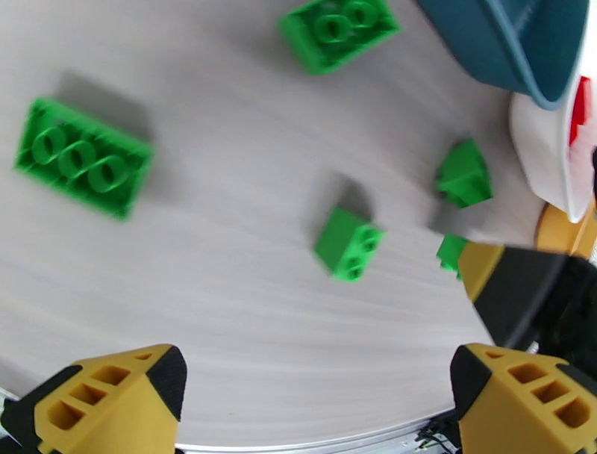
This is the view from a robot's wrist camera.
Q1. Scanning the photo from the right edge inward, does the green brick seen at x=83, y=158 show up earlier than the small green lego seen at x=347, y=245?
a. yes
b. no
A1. b

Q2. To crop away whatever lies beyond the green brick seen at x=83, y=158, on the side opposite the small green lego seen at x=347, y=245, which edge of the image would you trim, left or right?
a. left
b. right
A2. a

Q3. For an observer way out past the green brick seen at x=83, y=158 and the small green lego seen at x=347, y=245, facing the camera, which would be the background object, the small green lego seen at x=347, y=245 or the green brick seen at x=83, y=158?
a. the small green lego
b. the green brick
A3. b

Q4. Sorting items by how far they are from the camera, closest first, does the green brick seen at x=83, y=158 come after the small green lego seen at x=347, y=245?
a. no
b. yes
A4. a

